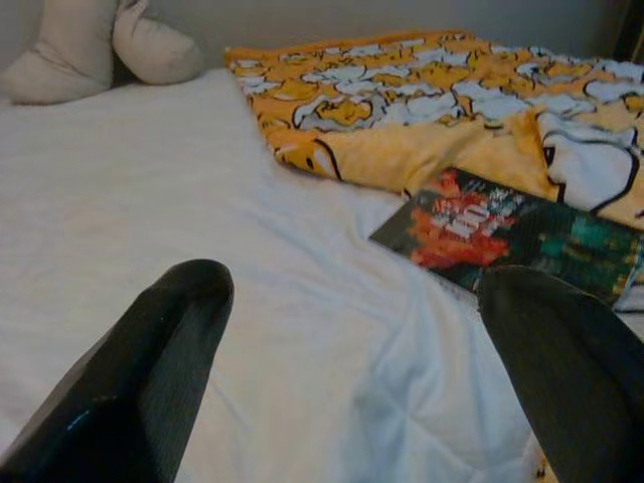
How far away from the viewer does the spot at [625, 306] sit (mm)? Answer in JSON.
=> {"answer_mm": 302}
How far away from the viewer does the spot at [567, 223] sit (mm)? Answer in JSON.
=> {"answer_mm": 365}
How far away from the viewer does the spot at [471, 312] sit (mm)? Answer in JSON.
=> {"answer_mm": 323}
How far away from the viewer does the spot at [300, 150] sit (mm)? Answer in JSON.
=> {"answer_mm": 530}
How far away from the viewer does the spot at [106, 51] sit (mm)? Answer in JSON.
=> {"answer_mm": 989}
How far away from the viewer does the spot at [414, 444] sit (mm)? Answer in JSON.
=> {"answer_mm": 260}
